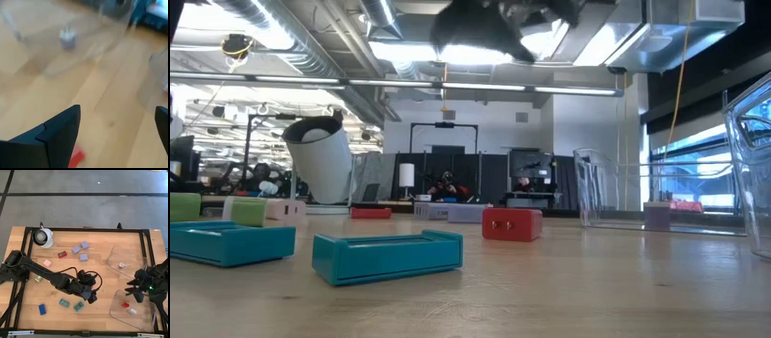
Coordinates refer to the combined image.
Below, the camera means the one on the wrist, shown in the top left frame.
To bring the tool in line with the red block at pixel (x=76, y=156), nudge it left.
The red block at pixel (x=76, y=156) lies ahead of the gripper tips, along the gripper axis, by 7.8 cm.
